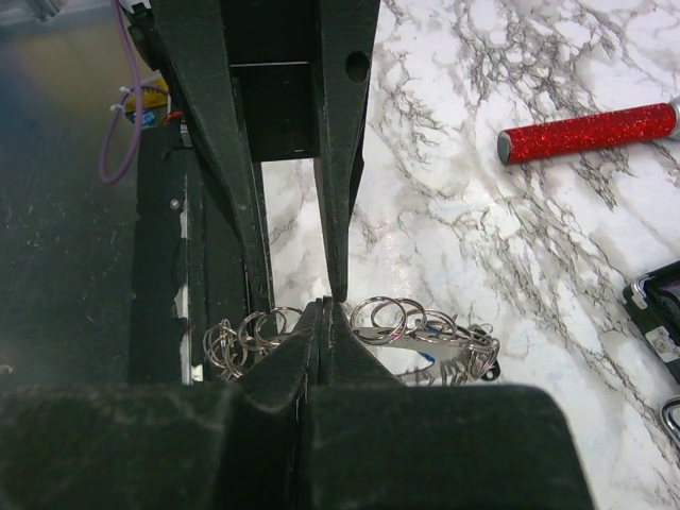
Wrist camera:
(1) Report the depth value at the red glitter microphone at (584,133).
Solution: approximately 457 mm
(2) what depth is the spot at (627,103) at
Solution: approximately 514 mm
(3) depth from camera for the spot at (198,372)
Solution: approximately 407 mm
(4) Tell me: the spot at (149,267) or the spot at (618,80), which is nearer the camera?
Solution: the spot at (149,267)
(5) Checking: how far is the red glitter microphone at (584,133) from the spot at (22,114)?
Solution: approximately 738 mm
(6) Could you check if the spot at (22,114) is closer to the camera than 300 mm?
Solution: no
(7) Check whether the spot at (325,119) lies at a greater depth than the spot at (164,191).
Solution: no
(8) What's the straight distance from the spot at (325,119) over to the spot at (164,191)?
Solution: approximately 426 mm
